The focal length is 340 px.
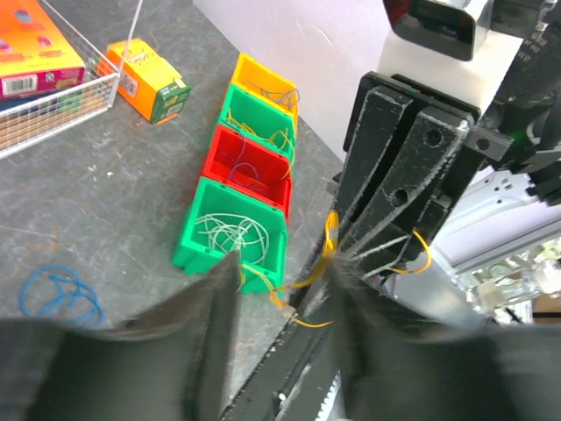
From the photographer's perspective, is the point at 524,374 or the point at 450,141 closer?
the point at 524,374

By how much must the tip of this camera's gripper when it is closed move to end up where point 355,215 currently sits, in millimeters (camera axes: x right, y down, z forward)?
(40, -17, 39)

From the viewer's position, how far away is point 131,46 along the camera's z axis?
56.6 centimetres

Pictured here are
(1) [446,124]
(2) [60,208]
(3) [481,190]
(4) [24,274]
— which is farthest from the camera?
(3) [481,190]

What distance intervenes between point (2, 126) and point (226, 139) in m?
0.298

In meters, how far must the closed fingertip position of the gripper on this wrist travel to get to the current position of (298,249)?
0.495

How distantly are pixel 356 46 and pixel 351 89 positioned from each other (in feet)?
0.302

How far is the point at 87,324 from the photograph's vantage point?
397mm

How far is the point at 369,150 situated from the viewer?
0.572 feet

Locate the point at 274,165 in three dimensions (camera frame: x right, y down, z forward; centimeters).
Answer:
(-2.0, -8.4, 62.6)

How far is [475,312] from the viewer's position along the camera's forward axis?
855 mm

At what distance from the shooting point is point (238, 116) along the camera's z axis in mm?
691

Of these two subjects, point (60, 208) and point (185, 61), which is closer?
point (60, 208)

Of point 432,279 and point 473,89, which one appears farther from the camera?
point 432,279

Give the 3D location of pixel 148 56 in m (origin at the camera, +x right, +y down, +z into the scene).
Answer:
(-0.233, -0.262, 0.577)

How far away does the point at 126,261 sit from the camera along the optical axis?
1.500 feet

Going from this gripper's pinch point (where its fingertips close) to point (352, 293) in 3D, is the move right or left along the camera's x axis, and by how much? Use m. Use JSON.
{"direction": "right", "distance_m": 0.021}

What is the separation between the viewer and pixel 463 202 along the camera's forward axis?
1.655 feet

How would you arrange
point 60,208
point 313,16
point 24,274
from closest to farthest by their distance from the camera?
point 24,274
point 60,208
point 313,16

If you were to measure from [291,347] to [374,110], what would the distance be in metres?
0.445

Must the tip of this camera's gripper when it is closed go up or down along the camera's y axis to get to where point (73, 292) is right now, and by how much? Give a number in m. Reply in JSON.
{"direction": "down", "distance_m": 0.077}

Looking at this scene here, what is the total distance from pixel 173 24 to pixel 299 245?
1.900ft

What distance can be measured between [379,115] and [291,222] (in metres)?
0.505

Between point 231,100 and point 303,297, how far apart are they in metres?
0.555

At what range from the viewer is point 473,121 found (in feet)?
0.516

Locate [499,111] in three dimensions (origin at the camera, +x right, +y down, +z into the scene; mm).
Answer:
(150, -70, 240)

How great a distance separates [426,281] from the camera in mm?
806
